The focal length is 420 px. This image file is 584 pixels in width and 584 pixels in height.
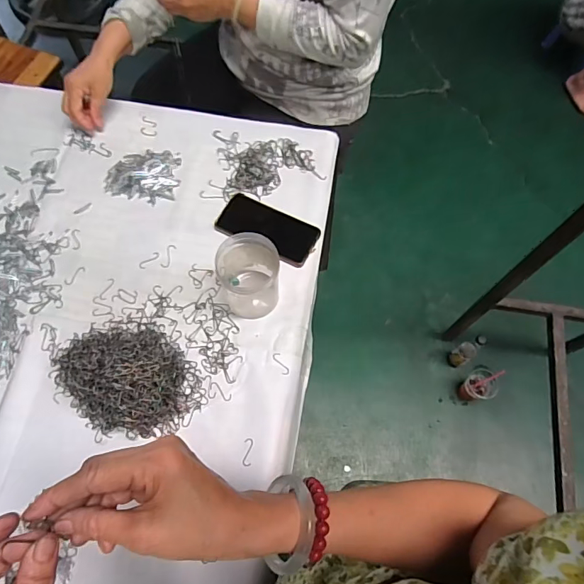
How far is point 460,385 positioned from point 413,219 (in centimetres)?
66.4

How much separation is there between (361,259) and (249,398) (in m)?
1.073

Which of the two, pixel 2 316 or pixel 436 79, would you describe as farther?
pixel 436 79

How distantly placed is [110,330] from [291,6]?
1.919 ft

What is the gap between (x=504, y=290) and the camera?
1.113 m

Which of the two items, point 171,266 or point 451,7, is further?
point 451,7

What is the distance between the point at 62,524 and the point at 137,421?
35.0cm

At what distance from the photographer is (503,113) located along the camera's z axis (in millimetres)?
2089

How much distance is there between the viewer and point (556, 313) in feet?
3.844

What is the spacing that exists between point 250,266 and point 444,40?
2.050 meters

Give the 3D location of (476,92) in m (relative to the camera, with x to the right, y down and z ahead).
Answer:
(0.870, -0.926, 2.121)

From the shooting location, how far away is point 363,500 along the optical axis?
289mm

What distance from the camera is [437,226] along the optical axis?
168.5 centimetres

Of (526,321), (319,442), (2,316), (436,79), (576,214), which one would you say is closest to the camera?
(2,316)

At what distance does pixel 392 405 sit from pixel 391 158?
1.017m

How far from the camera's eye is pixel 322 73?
2.819 ft

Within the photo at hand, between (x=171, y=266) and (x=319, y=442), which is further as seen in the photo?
(x=319, y=442)

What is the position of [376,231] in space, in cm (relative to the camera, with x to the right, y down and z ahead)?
(32.6, -22.4, 166.8)

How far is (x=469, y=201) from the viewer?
1.744m

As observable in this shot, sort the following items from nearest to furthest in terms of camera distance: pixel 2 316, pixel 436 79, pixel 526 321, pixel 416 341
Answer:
pixel 2 316, pixel 416 341, pixel 526 321, pixel 436 79

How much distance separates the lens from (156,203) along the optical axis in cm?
76.8

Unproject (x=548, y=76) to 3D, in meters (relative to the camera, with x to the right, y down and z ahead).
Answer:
(1.132, -0.937, 1.994)

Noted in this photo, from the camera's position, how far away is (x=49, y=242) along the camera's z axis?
72.9cm
